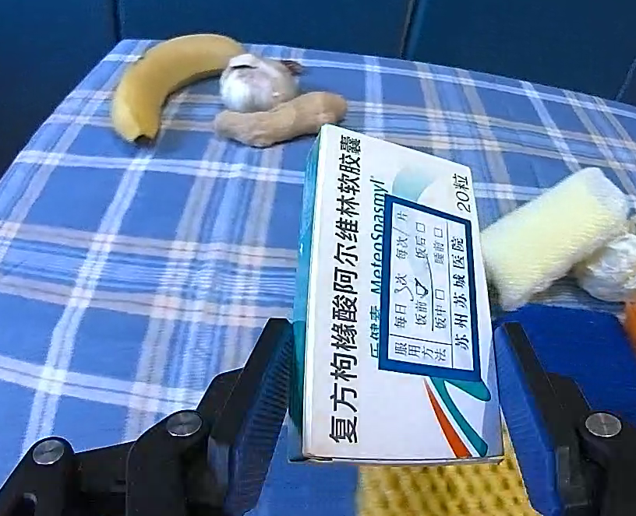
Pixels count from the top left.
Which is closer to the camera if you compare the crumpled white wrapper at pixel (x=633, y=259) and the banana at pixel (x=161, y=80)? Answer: crumpled white wrapper
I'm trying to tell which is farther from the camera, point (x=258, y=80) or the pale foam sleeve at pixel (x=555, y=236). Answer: point (x=258, y=80)
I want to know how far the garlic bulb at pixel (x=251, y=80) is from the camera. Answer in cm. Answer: 31.5
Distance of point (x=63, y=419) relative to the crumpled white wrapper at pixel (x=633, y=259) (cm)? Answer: 28.3
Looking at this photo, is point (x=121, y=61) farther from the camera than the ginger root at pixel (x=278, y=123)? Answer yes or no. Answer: yes
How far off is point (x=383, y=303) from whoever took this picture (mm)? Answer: 112
